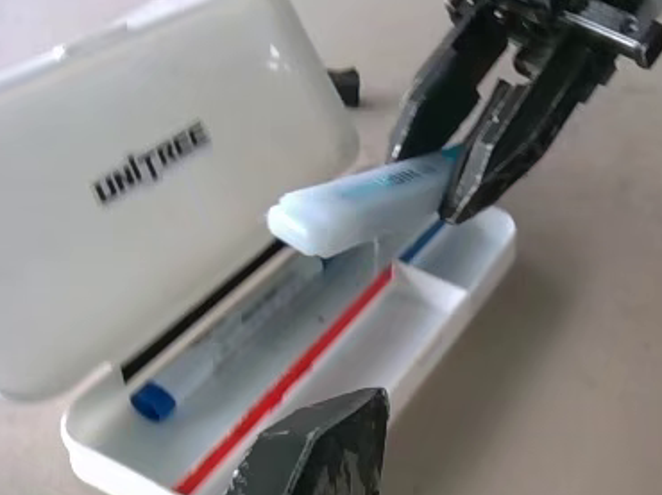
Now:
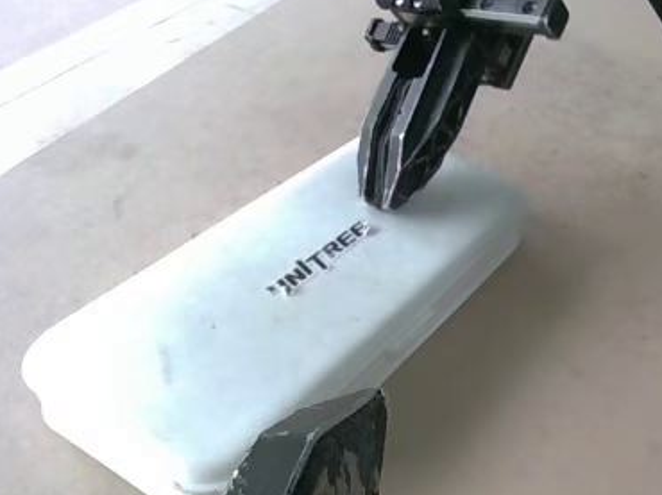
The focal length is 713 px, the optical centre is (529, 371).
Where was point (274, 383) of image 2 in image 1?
hidden
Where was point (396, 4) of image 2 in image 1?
moved
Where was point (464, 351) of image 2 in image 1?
[481, 369]
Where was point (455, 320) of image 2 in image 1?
[467, 339]
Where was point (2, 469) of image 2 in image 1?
out of view
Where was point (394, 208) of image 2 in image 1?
moved
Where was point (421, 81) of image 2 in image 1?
moved
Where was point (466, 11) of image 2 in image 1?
moved
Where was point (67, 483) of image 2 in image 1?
out of view
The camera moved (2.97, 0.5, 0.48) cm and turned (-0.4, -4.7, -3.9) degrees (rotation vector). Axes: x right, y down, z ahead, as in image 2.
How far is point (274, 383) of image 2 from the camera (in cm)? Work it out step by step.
Match in image 1: hidden, so can't triangulate
Depth ≈ 22.3 cm
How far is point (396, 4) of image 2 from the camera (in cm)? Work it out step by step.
Match in image 1: it moved, so can't triangulate
Depth ≈ 26.3 cm
